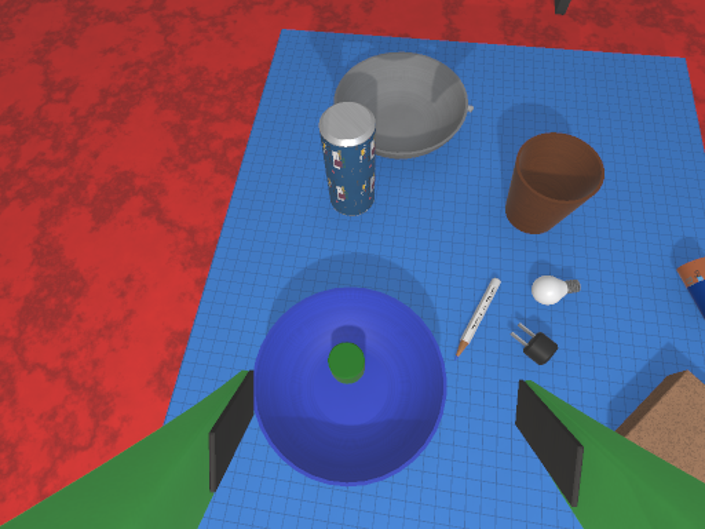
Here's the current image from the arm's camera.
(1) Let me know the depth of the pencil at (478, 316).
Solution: 462 mm
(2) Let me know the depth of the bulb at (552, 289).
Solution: 449 mm
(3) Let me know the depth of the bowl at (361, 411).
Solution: 434 mm
